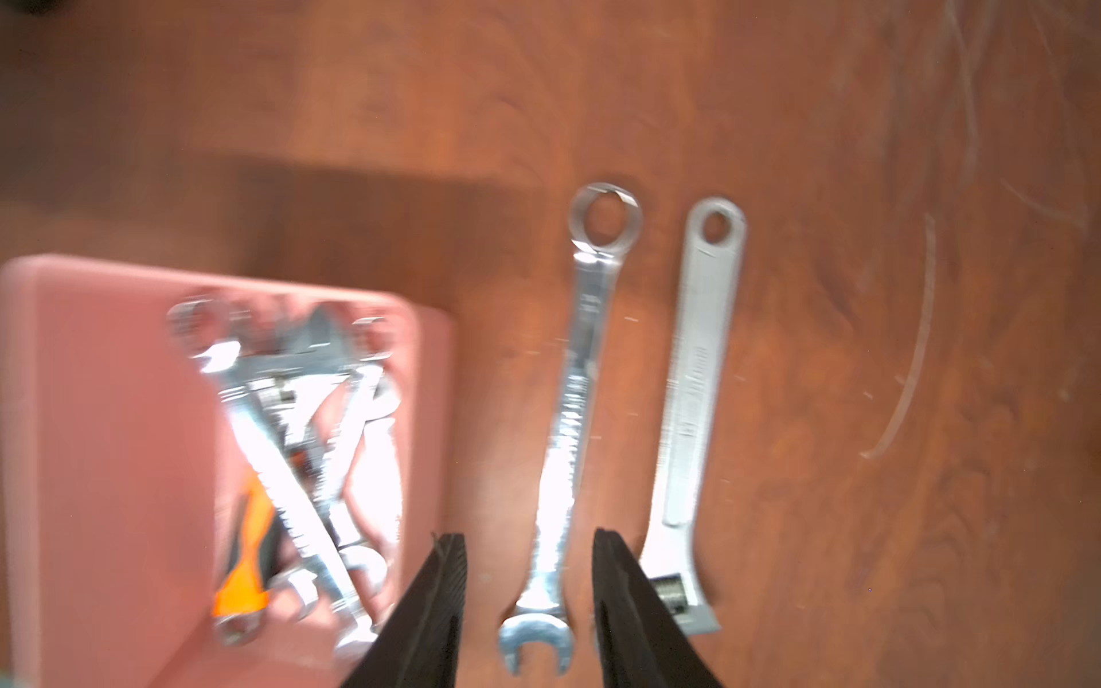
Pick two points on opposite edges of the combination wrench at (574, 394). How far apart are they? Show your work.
True size ≈ 24.2 cm
Edge pixels: (535, 642), (609, 183)
Size in pixels = √((609 - 535)² + (642 - 183)²) = 465 px
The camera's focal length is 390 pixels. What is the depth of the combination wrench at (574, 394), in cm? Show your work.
Depth = focal length · true size / size in pixels = 390 · 24.2 / 465 = 20.3 cm
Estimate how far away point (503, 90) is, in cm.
19.9
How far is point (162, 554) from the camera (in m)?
0.212
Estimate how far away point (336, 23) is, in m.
0.202
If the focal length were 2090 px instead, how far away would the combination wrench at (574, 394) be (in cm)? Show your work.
Depth = focal length · true size / size in pixels = 2090 · 24.2 / 465 = 108.8 cm
